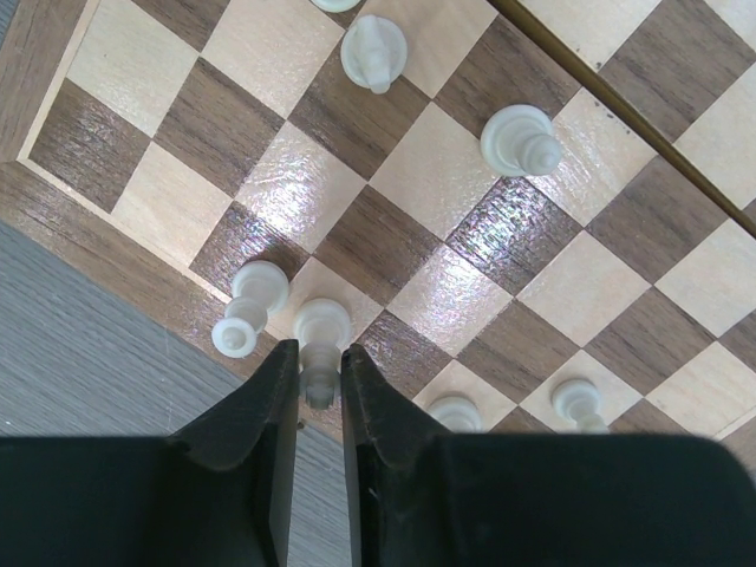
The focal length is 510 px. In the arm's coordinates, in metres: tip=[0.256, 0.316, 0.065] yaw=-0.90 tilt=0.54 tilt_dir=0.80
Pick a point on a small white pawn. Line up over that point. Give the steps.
Small white pawn: at (259, 288)
Where the gripper would land: (322, 328)
Offset right in the image: about -0.020 m
Offset up in the image: about 0.013 m
Image right, in the arm's axes = (cos(yaw), sin(yaw)) = (cos(-0.90), sin(-0.90)) = (0.622, -0.783)
Image up, in the arm's axes = (-sin(yaw), cos(yaw)) = (0.783, 0.622)
Move = offset right * image right + offset up * image up = -0.020 * (0.622, -0.783) + 0.013 * (0.783, 0.622) = (-0.002, 0.024) m
Target = tip + move = (0.256, 0.316) + (-0.002, 0.024) = (0.254, 0.340) m
Distance to move = sqrt((-0.002)^2 + 0.024^2) = 0.024 m
Lined up to begin with (within 0.02 m)? 0.024 >= 0.02, so no
